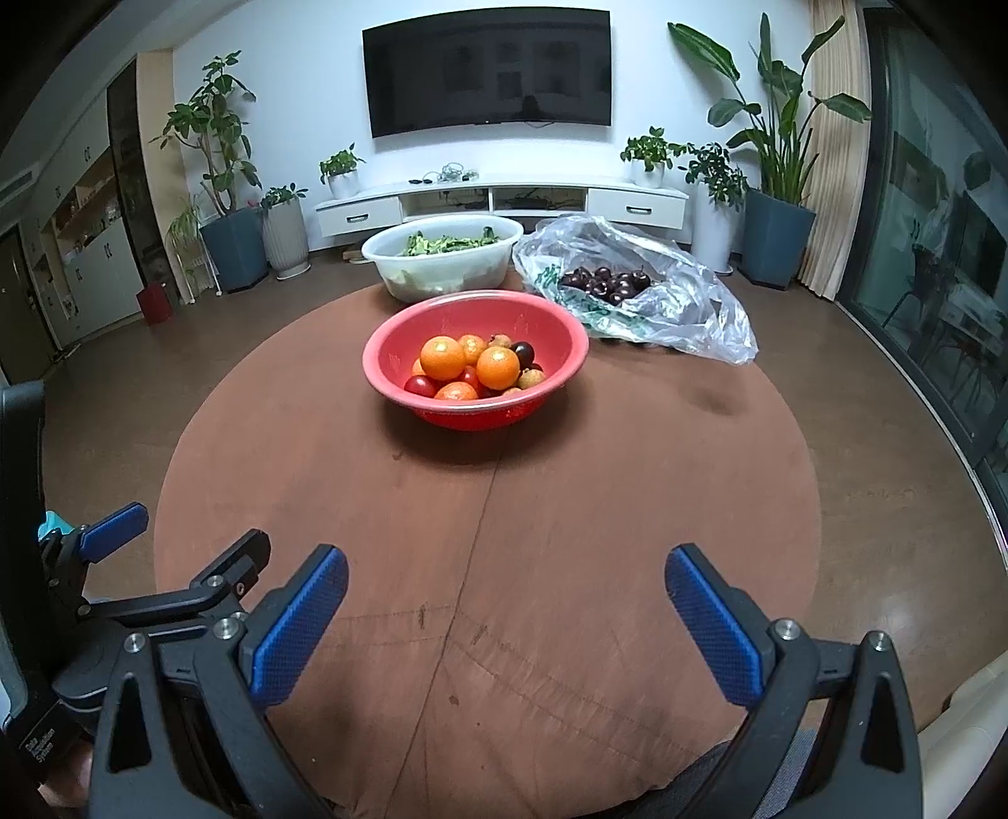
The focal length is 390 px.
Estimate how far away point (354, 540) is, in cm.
25.3
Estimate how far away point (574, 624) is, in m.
0.209
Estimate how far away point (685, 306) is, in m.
0.372
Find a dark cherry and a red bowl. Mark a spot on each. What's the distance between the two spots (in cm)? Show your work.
Dark cherry: pixel (520, 348), depth ≈ 34.1 cm
Red bowl: pixel (558, 339), depth ≈ 35.5 cm
Gap across the image ≈ 3.9 cm
Depth gap = 35.5 - 34.1 = 1.4 cm
Straight-line distance = √(gap across the image² + depth gap²) = √(3.9² + 1.4²) = 4.1 cm
